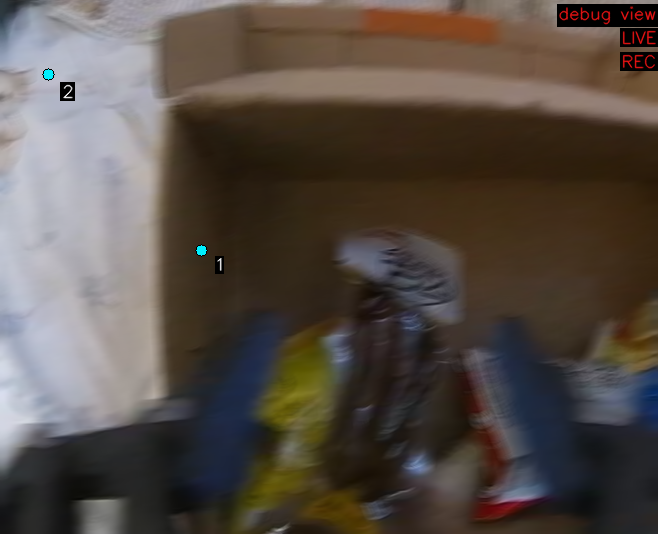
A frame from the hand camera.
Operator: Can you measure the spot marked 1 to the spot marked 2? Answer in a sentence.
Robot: The spot marked 1 and the spot marked 2 sit about 32.4 centimetres from each other.
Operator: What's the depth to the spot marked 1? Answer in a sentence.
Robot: From where the picture was taken, the spot marked 1 is about 17.0 centimetres away.
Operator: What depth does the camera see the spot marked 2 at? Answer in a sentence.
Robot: The spot marked 2 is at a depth of 34.2 centimetres.
